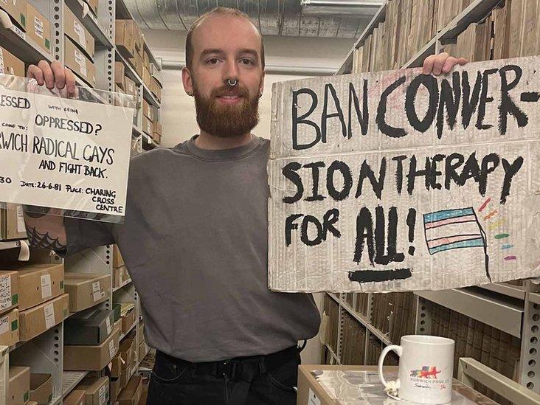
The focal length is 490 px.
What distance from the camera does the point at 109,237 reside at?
3.69 feet

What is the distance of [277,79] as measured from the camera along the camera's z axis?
3811mm

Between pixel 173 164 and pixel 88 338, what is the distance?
1372 millimetres

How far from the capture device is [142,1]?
3032 mm

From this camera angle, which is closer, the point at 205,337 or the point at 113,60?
the point at 205,337

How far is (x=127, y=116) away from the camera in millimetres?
924

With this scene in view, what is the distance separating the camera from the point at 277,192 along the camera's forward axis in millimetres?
901

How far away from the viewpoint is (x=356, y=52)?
9.77 ft

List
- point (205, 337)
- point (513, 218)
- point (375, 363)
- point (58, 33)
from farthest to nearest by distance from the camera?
point (375, 363)
point (58, 33)
point (205, 337)
point (513, 218)

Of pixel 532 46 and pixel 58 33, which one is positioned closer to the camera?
pixel 532 46

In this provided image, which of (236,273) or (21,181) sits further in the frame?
(236,273)

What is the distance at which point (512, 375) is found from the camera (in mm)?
1272

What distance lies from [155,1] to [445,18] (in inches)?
76.8

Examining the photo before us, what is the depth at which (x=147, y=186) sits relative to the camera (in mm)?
1081

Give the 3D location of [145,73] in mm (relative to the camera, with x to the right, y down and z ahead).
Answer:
(-827, -858, 3215)

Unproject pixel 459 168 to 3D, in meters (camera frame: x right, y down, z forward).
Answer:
(0.33, -0.06, 0.86)

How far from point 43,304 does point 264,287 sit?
3.16ft

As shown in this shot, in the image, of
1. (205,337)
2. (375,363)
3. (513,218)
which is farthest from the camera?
(375,363)

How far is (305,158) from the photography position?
0.89 metres

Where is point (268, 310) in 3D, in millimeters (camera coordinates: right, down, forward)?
(-4, 229, 1036)

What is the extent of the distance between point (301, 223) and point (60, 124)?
481 mm

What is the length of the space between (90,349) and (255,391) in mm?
1346

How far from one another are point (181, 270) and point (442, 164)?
0.56 metres
